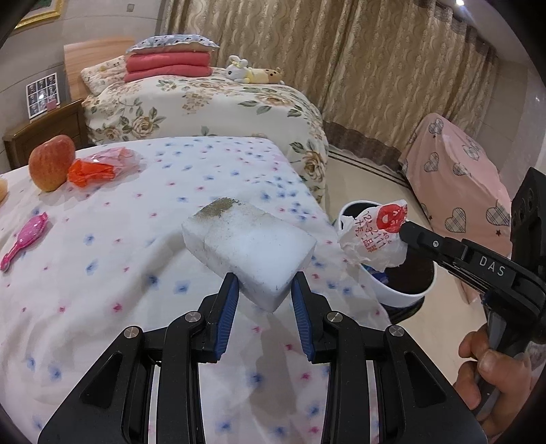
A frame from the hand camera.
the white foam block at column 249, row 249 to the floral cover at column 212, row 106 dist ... 89.7 centimeters
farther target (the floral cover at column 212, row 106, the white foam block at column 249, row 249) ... the floral cover
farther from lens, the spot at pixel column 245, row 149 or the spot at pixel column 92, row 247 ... the spot at pixel column 245, row 149
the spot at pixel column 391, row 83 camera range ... 133.4 centimeters
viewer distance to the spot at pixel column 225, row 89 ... 85.8 centimeters
